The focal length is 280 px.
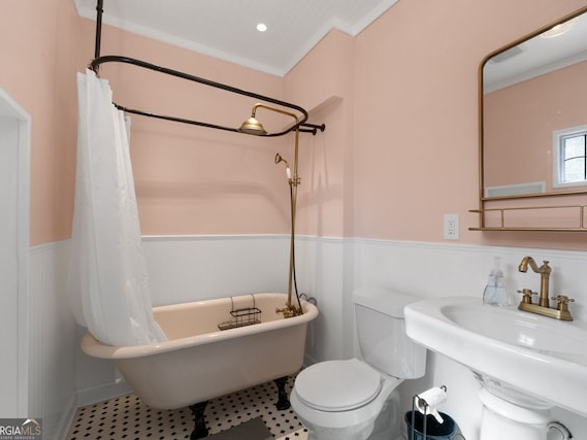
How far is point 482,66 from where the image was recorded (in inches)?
47.4

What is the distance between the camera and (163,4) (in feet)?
6.18

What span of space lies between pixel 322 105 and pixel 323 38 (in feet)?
1.53

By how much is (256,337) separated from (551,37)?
6.39 feet

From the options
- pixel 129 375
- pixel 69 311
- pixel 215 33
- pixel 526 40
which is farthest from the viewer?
pixel 215 33

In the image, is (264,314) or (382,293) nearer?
(382,293)

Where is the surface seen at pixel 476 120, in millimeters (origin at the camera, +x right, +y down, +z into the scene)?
(856, -468, 1258)

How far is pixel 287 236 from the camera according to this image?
2596mm

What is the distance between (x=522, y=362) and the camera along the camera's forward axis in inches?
26.0

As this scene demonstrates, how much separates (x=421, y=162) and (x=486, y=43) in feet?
1.92

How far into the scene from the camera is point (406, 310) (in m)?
1.04

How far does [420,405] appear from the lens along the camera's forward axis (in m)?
1.11

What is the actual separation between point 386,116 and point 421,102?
0.82 ft

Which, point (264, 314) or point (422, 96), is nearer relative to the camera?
point (422, 96)

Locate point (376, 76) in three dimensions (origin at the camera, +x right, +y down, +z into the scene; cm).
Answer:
(55, -95, 181)

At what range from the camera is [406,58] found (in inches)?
63.2

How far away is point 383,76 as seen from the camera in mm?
1763

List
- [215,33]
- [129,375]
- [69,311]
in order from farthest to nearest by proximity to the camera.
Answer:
[215,33], [69,311], [129,375]

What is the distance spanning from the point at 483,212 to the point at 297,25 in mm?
1782

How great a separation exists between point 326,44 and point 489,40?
1.11 metres

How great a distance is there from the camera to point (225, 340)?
5.14 ft

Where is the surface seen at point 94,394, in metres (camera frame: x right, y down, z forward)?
(-1.30, 1.15, 1.90)

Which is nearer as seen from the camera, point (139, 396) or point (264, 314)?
point (139, 396)
